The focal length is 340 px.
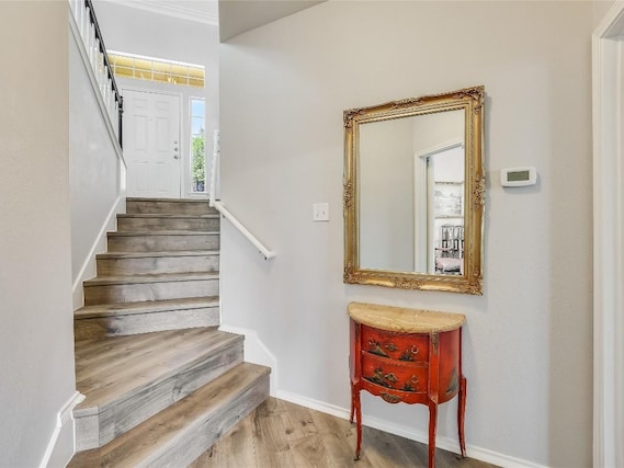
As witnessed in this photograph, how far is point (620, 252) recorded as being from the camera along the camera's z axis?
1.31 meters

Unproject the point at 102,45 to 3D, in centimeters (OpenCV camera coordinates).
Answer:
(-187, -169, 316)

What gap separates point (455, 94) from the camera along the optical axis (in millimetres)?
1645

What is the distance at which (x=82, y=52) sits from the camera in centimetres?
247

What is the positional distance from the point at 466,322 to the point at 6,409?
1770 millimetres

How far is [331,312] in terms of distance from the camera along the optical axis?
2.07 m

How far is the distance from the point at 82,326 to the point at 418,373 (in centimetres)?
205

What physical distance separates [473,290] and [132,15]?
17.4 ft

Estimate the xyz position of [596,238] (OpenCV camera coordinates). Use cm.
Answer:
(117, 2, 137)

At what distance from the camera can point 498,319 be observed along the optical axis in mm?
1617

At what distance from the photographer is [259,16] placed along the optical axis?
2258mm

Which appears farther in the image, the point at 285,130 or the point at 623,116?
the point at 285,130

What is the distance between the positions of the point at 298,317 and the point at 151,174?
12.2 feet

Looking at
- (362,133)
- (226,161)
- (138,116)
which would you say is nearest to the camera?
(362,133)

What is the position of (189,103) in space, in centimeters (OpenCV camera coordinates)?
(-177, -189, 505)

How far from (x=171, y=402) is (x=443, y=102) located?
2.07 meters

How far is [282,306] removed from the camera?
226 centimetres

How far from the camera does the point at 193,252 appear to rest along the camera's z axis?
2797mm

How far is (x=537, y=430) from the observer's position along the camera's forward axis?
1547 mm

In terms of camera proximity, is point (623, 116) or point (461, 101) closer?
point (623, 116)

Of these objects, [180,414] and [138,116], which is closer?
[180,414]

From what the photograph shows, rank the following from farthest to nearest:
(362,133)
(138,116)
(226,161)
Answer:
1. (138,116)
2. (226,161)
3. (362,133)

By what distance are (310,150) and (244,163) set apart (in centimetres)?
55
